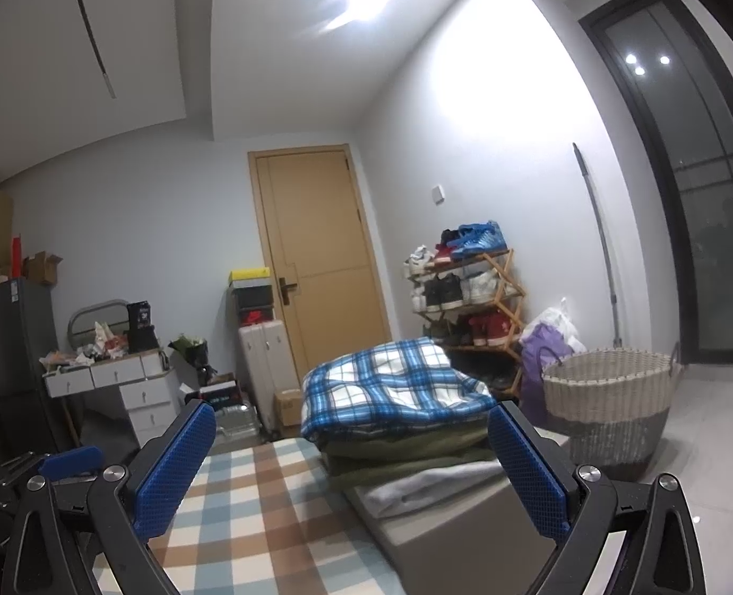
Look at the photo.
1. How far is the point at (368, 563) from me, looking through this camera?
1.1 feet.
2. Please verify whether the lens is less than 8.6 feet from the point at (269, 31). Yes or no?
Yes.
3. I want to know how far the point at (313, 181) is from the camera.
8.4 feet.
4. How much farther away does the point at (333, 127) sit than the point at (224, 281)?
1.5 feet.
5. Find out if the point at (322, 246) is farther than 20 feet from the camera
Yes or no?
No.
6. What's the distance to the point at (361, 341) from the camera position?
8.5 feet.
